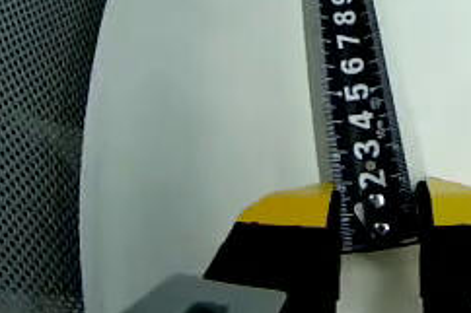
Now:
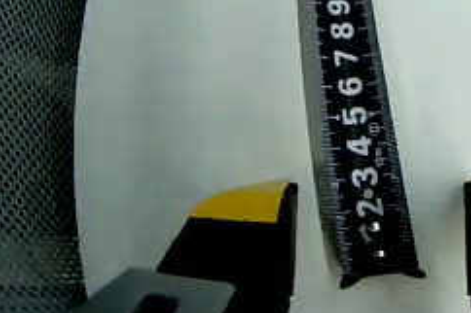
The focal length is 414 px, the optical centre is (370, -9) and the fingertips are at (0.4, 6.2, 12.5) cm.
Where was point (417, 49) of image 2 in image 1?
[430, 106]
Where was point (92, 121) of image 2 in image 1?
[101, 169]
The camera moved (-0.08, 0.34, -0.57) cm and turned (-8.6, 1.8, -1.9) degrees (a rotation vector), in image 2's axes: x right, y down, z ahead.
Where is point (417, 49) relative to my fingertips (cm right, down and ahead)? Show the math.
In image 1: (430, 106)
Lens distortion: small
Without the rotation = (430, 106) rotated by (8.6, -1.8, 1.9) degrees = (412, 43)
Shift in y = 43 - 49 = -6 px, too small to triangulate
Depth by eye ≈ 15.4 cm
Right of the camera = (x - centre x) * depth / focal length = (417 - 370) * 15.4 / 414 = 1.7 cm
Down from the camera = (y - centre y) * depth / focal length = (49 - (-9)) * 15.4 / 414 = 2.2 cm
Offset = (right, down, depth) - fingertips = (1.7, 2.2, 15.4) - (0.4, 6.2, 12.5) = (1.3, -4.0, 2.9) cm
Is that point where the fingertips would close? no
